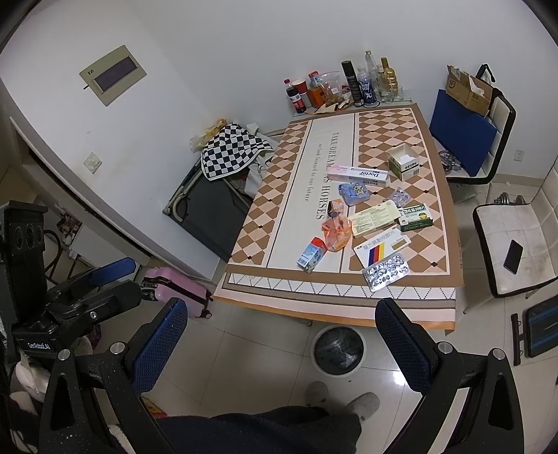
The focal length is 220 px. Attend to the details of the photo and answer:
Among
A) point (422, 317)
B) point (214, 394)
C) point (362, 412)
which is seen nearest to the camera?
point (422, 317)

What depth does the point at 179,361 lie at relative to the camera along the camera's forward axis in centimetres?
136.1

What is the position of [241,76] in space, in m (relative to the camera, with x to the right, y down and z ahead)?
(-0.243, -0.956, 1.166)

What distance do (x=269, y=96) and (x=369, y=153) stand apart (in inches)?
33.36

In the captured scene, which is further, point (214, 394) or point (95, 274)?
point (214, 394)

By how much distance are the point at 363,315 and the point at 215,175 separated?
119.4 centimetres

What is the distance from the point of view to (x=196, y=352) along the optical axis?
1352mm

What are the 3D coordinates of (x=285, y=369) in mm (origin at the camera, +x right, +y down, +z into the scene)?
(33, 785, 1047)

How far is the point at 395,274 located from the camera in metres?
0.494

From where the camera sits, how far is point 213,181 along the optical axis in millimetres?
1375

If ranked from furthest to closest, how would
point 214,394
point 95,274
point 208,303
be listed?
point 208,303, point 214,394, point 95,274

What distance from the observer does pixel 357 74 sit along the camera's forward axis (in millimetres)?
883

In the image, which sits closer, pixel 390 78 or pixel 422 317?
pixel 422 317

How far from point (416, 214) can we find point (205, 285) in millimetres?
1552

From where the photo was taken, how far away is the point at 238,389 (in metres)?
1.079

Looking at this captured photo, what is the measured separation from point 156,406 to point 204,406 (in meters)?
0.558

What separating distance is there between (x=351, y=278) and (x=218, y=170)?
1117 millimetres

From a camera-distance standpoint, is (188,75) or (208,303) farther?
(208,303)

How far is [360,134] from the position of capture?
86.2 centimetres

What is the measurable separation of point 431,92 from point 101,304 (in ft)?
4.864

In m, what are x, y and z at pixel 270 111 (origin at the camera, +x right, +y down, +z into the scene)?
(-0.062, -0.790, 1.373)

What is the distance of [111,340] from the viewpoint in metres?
1.840

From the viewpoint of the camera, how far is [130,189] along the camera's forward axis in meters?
1.049
